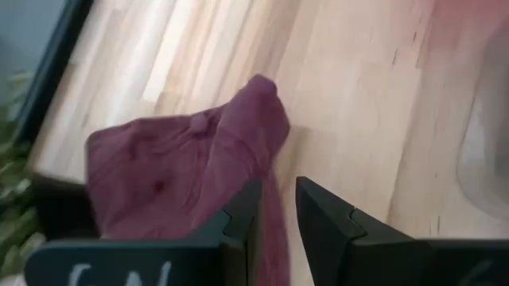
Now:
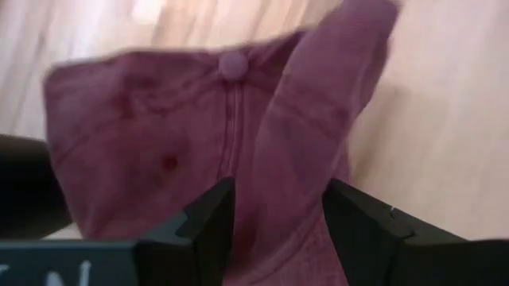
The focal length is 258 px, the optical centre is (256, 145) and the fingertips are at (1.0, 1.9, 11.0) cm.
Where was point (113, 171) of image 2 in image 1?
[123, 190]
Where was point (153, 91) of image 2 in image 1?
[150, 143]
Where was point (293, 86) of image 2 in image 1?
[223, 134]
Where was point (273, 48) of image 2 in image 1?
[222, 110]
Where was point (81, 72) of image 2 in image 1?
[108, 134]
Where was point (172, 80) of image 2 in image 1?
[164, 135]
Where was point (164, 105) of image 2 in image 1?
[158, 151]
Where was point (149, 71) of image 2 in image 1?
[150, 131]
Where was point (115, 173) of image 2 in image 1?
[124, 191]
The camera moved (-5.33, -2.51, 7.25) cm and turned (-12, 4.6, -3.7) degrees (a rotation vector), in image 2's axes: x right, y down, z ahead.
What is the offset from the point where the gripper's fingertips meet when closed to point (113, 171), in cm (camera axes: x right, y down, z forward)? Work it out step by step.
Same point in image 1: (123, 190)
Lens distortion: small
Corrected for the turn = (123, 190) rotated by (12, -4.6, 3.7) degrees = (96, 127)
Parallax in y = 127 − 171 = -44 px
Pixels from centre = 127 − 145 = -18 px
Depth = (focal length × move down − pixels from centre × move ahead) ÷ parallax = (258 × (-2.51) − (-18) × 7.25) ÷ (-44) = (-647.58 − (-130.5)) ÷ (-44) = -517.08 ÷ (-44) = 11.8 cm
Right of the camera = (x − centre x) × depth ÷ focal length = (113 − 256) × 11.8 ÷ 258 = -6.5 cm
Down from the camera = (y − centre y) × depth ÷ focal length = (171 − 145) × 11.8 ÷ 258 = 1.2 cm
From the fingertips = (right, down, depth) − fingertips = (-6.5, 1.2, 11.8) − (1.0, 1.9, 11.0) = (-7.5, -0.7, 0.8) cm
Between the fingers? no
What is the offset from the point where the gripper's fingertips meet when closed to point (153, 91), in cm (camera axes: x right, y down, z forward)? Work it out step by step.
Same point in image 1: (150, 143)
Lens distortion: small
Corrected for the turn = (150, 143) rotated by (12, -4.6, 3.7) degrees = (124, 79)
Parallax in x = 124 − 153 = -29 px
Pixels from centre = 124 − 256 = -132 px
Depth = (focal length × move right − pixels from centre × move ahead) ÷ parallax = (258 × (-5.33) − (-132) × 7.25) ÷ (-29) = (-1375.14 − (-957)) ÷ (-29) = -418.14 ÷ (-29) = 14.4 cm
Right of the camera = (x − centre x) × depth ÷ focal length = (153 − 256) × 14.4 ÷ 258 = -5.7 cm
Down from the camera = (y − centre y) × depth ÷ focal length = (91 − 145) × 14.4 ÷ 258 = -3.0 cm
From the fingertips = (right, down, depth) − fingertips = (-5.7, -3.0, 14.4) − (1.0, 1.9, 11.0) = (-6.7, -4.9, 3.4) cm
Between the fingers? no
